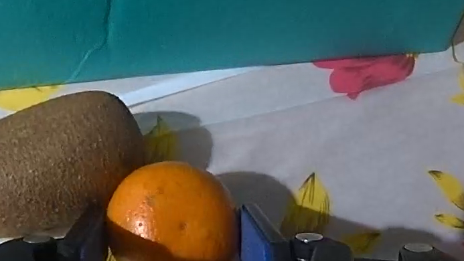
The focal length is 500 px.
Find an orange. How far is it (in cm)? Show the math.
Location: (173, 228)
Endpoints: (108, 225), (236, 225)
Apparent size = 236 − 108 = 128 px
Real size ≈ 3.5 cm
Distance = focal length × real size ÷ apparent size = 500 × 3.5 ÷ 128 = 13.7 cm
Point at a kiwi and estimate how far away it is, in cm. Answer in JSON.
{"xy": [28, 171], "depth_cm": 15.2}
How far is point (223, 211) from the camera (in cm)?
13.2
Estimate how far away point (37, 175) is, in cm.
15.2
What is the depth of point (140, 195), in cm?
13.1
